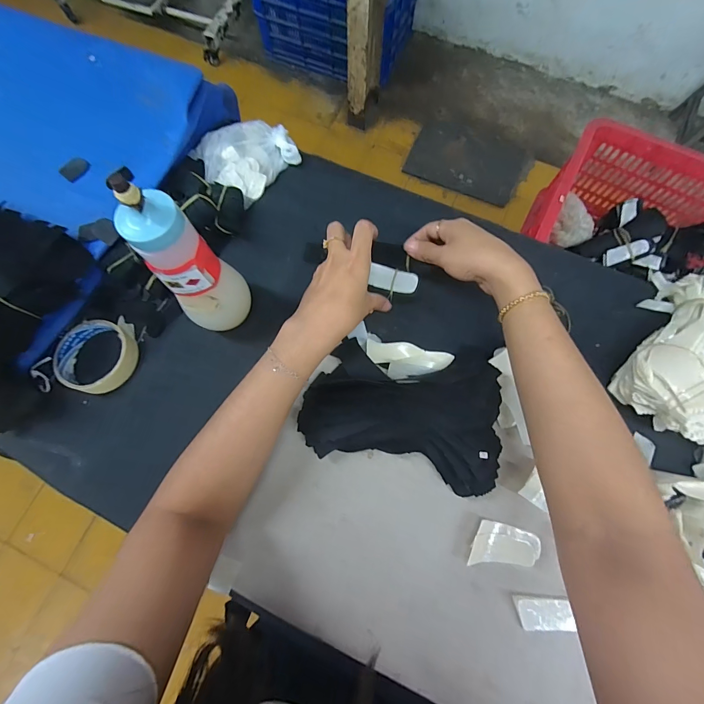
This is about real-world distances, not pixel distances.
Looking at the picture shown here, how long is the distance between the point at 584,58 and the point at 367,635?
2010mm

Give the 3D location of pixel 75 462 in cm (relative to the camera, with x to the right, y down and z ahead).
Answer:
(-30.0, 12.0, 37.9)

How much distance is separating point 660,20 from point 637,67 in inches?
5.64

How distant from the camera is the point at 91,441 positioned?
0.39m

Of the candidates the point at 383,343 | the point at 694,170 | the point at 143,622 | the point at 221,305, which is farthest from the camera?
the point at 694,170

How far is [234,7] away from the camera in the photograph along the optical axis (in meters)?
1.46

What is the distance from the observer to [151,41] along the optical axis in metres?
1.49

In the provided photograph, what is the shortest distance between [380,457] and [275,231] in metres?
0.33

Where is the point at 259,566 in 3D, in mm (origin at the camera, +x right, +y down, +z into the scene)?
(-92, 214, 347)

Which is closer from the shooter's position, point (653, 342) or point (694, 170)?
point (653, 342)

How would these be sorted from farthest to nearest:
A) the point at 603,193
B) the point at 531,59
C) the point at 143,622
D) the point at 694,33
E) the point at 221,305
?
the point at 531,59 → the point at 694,33 → the point at 603,193 → the point at 221,305 → the point at 143,622

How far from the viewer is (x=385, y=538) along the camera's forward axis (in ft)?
1.19

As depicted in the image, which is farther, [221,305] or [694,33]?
[694,33]

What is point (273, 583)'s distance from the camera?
0.34 m

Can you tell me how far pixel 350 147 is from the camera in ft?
4.67

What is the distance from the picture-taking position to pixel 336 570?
0.35 meters

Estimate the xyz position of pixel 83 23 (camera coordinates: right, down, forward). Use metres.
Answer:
(-1.206, -1.474, 1.562)

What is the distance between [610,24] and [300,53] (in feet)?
3.88

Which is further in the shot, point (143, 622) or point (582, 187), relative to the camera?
point (582, 187)

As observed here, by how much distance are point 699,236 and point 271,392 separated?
2.670 feet

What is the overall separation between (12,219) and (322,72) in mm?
1555

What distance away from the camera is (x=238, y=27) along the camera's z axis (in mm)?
1515

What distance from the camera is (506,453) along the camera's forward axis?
38.1 cm
